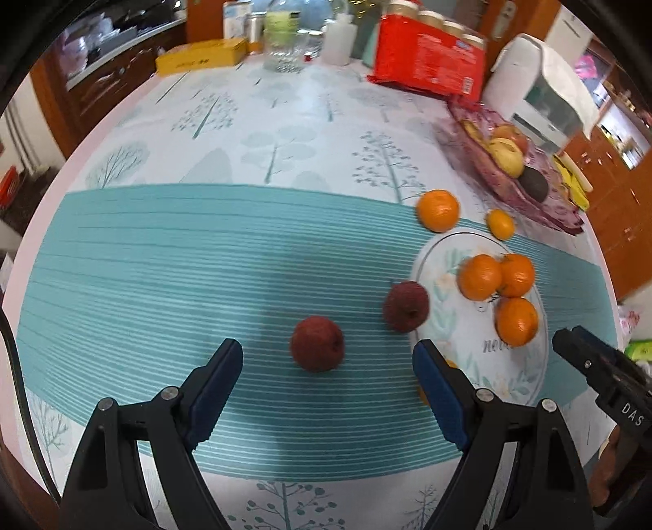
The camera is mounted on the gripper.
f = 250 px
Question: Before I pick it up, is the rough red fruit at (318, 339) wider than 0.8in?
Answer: Yep

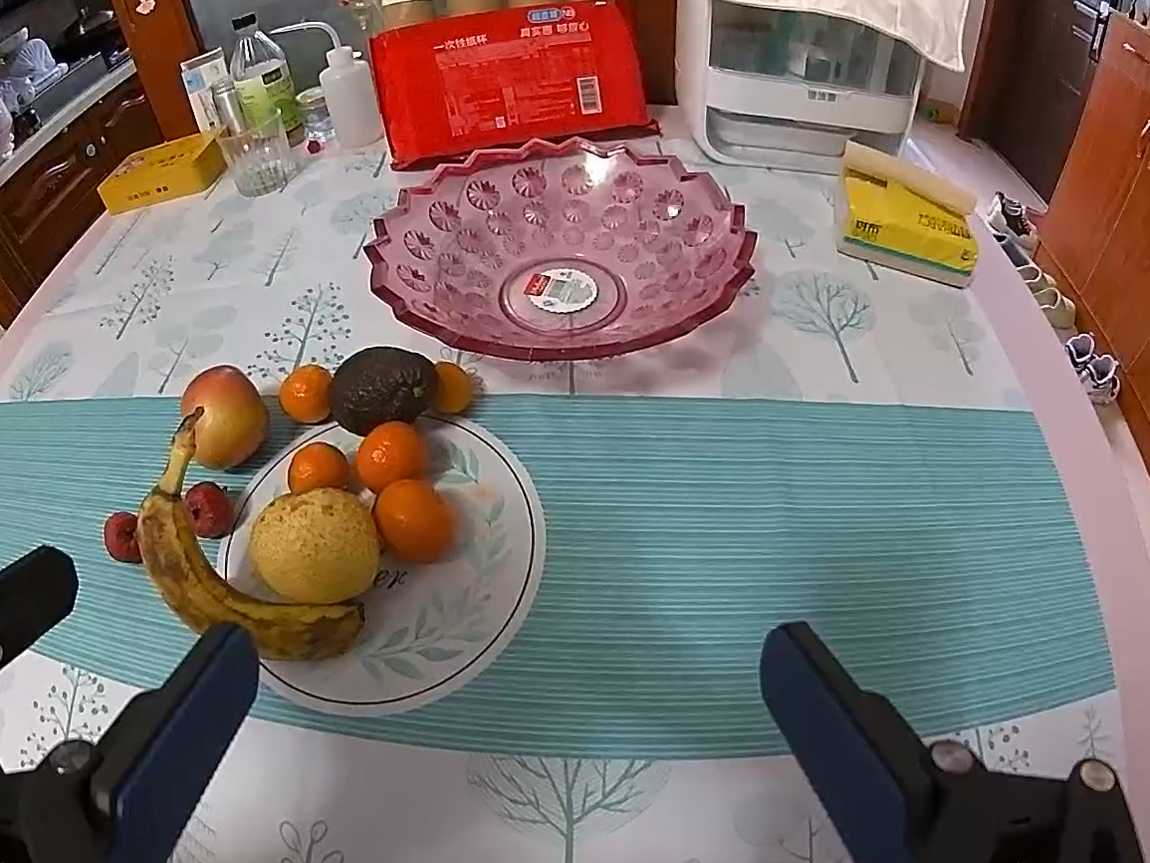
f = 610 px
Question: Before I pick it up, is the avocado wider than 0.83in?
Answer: Yep

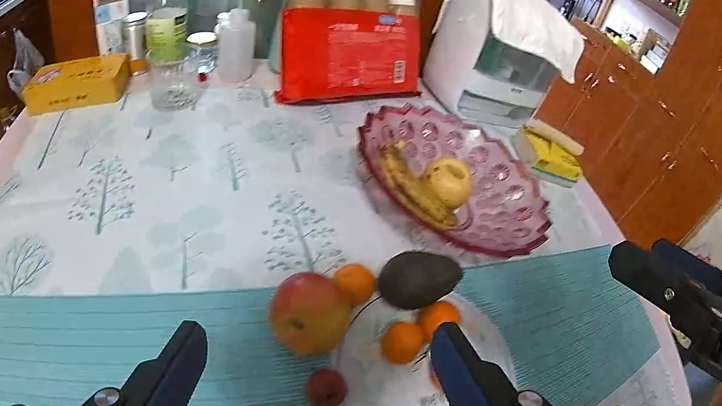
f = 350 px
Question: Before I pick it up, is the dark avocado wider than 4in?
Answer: Nope

